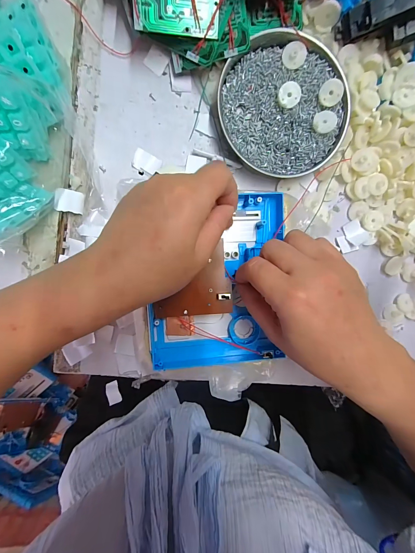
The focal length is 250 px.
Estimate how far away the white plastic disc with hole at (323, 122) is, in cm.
26.4
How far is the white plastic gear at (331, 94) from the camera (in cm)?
25.9
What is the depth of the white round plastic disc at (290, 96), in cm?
26.2
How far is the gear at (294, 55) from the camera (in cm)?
25.6
